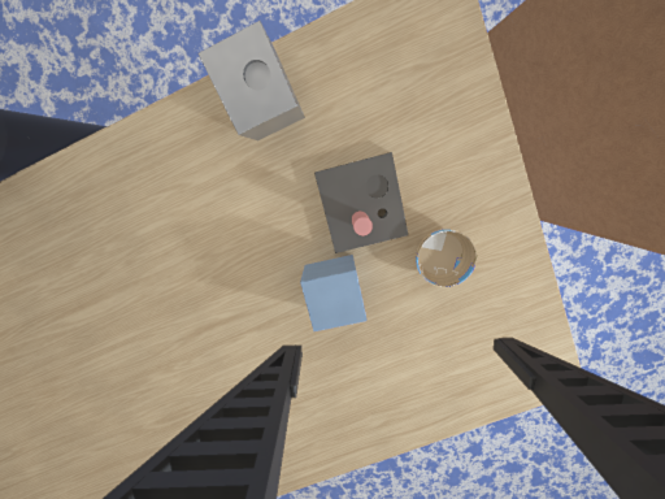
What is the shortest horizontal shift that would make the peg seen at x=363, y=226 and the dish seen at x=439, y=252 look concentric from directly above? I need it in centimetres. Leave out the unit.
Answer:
11
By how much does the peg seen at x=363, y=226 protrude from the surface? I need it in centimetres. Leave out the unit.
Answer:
4
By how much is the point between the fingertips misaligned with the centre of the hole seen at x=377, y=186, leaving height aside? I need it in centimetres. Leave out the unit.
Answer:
5
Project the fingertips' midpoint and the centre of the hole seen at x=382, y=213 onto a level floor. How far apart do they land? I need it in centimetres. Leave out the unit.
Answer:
3
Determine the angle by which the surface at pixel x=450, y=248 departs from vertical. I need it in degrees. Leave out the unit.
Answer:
90
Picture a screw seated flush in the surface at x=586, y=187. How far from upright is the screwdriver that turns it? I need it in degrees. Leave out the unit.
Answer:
90
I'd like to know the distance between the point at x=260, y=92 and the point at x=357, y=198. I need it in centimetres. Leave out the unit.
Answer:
14
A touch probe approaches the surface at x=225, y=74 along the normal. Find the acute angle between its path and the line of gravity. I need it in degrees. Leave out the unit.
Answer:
0
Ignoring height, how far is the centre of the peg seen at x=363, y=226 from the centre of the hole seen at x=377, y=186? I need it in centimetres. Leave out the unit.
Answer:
4
